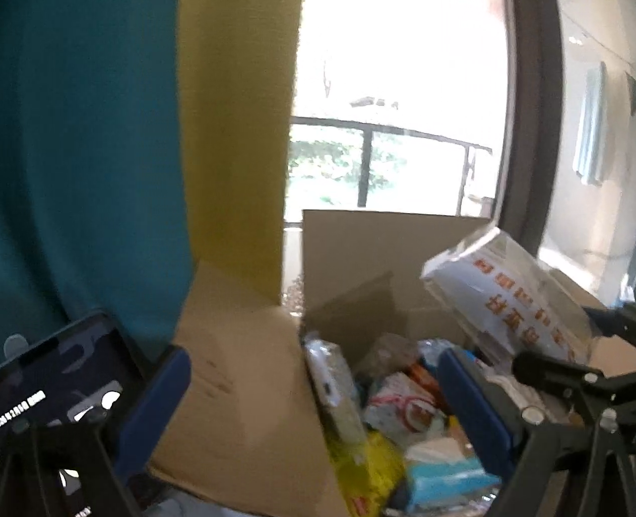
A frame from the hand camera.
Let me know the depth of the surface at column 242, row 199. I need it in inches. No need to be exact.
The camera is 9 in from the surface at column 242, row 199.
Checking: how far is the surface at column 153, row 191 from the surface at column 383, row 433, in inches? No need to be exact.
approx 10 in
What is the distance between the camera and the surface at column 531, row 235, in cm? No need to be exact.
Approximately 36 cm.
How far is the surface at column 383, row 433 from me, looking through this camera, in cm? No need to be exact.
About 24 cm from the camera.
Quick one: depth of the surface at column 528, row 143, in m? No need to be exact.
I'd estimate 0.32 m.
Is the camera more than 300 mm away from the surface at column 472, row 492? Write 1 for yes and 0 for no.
0
